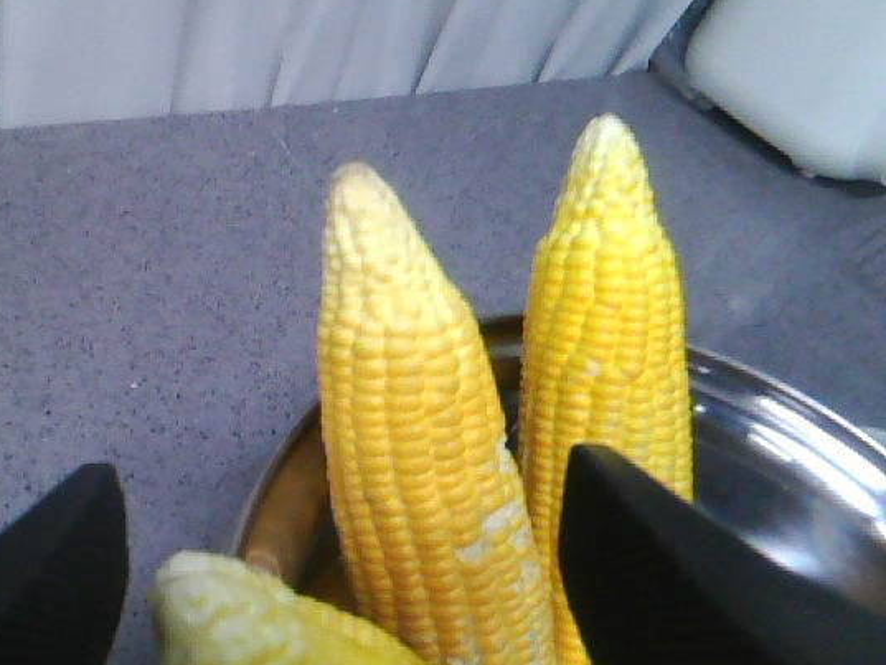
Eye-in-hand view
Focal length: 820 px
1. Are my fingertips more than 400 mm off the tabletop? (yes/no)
No.
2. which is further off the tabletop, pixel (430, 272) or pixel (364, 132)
pixel (430, 272)
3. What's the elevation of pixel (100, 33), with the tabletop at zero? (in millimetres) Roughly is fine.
62
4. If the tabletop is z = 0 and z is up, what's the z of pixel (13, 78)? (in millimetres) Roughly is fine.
33
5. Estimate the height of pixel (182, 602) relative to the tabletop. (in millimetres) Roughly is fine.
202
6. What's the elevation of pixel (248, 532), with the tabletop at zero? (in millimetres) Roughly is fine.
133
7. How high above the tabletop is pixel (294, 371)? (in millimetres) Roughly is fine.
0
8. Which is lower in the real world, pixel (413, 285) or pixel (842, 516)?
pixel (842, 516)
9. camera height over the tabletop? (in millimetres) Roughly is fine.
304
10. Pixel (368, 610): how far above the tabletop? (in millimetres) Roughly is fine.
121
